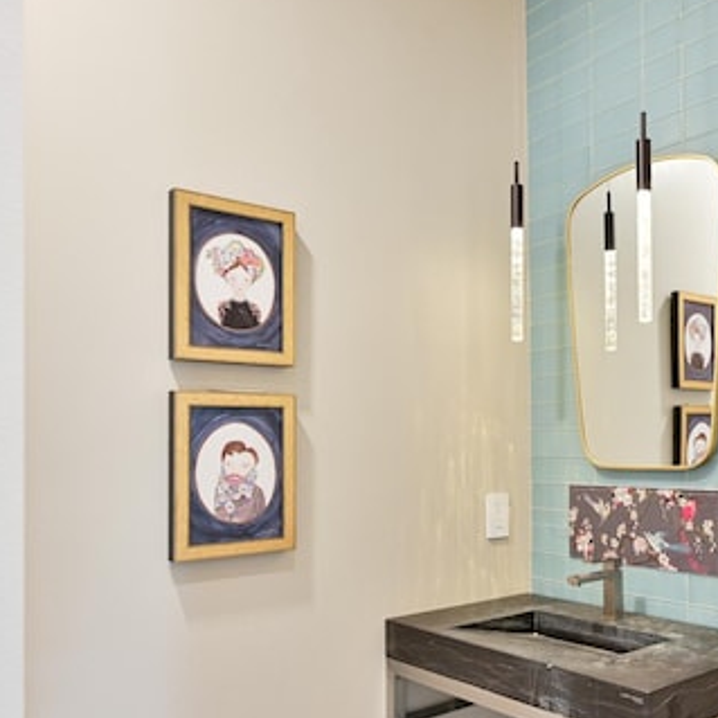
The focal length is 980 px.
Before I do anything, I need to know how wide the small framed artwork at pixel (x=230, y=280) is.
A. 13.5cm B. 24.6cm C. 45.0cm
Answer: B. 24.6cm
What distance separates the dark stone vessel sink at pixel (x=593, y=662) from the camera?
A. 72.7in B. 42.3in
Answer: A. 72.7in
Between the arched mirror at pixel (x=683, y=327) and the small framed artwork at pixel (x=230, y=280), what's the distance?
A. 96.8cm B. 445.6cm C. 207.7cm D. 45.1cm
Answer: A. 96.8cm
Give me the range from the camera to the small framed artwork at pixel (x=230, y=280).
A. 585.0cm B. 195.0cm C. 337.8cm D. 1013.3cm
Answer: B. 195.0cm
